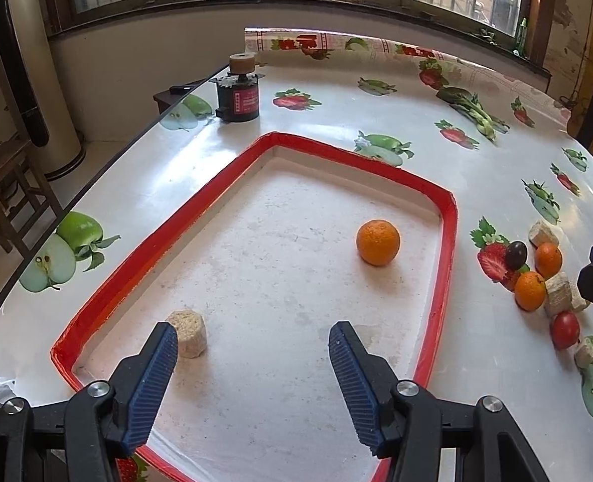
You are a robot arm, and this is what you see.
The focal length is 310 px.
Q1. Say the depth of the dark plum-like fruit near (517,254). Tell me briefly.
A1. Roughly 24.6 cm from the viewpoint.

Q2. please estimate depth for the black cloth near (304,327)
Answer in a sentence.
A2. I can't see the black cloth here.

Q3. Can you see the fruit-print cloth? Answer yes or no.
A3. yes

